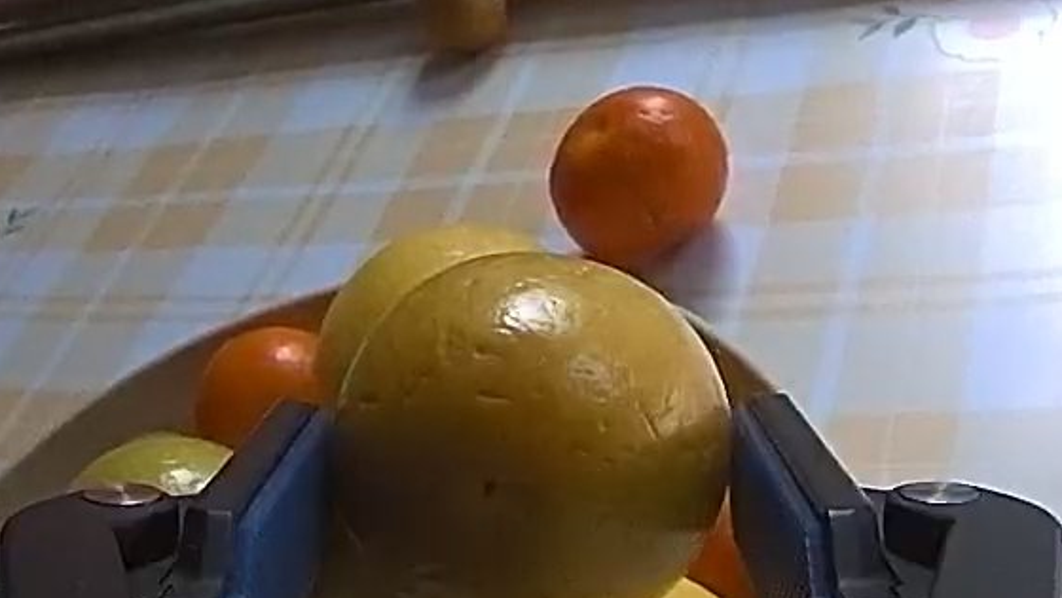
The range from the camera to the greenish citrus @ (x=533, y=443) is 13.0 cm.
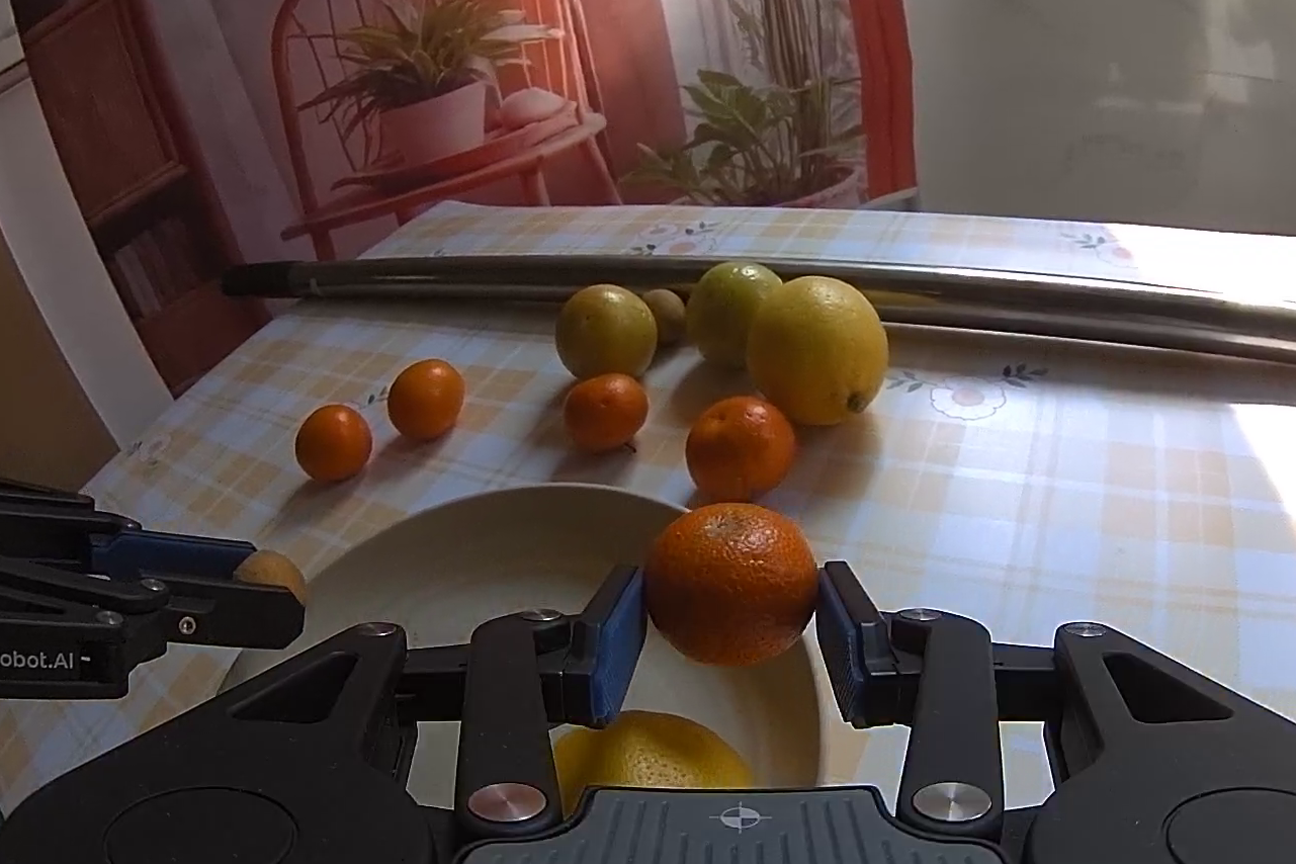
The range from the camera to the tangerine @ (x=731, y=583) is 12.7 cm.
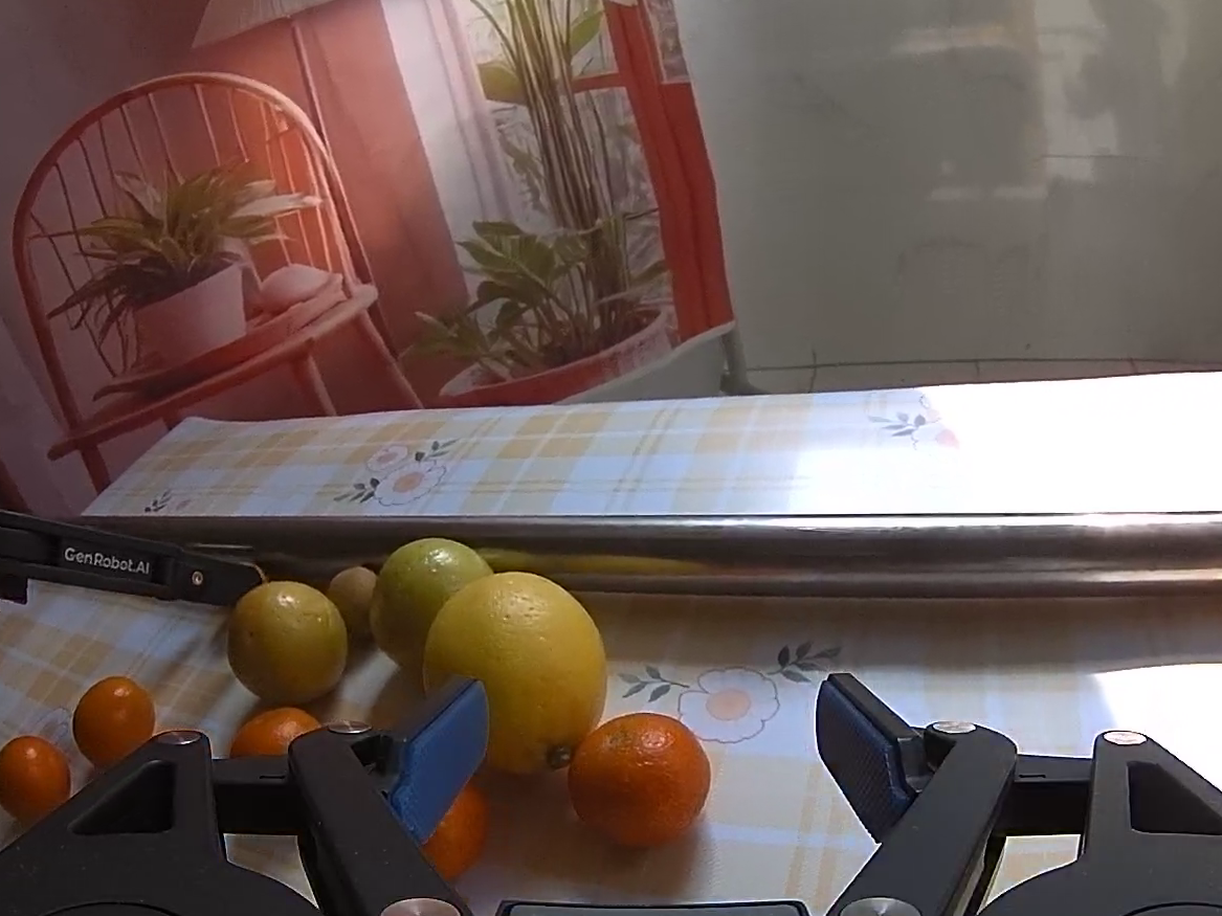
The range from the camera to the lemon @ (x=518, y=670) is 20.3 cm.
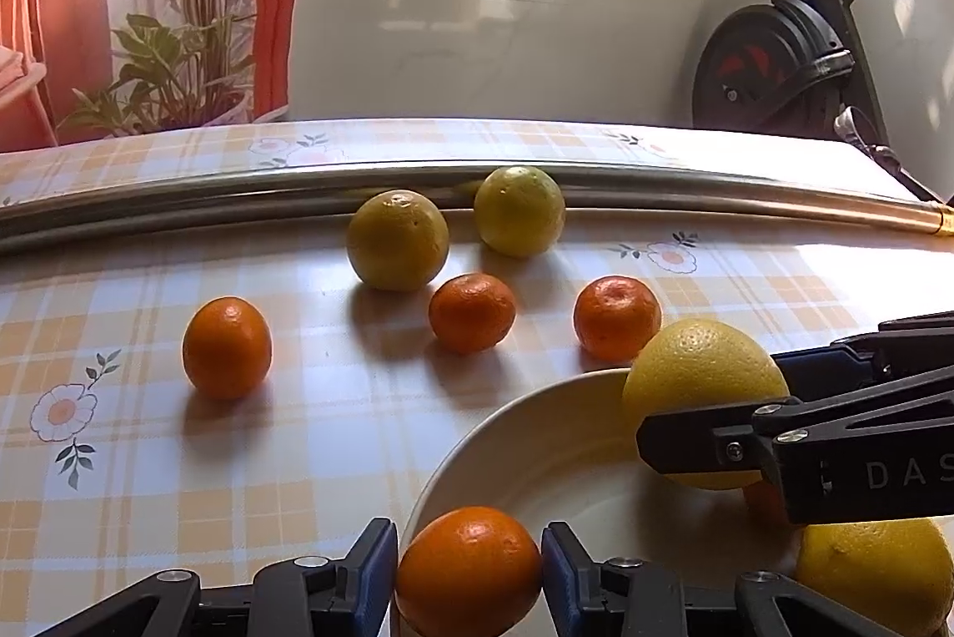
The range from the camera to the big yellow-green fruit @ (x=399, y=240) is 26.0 cm.
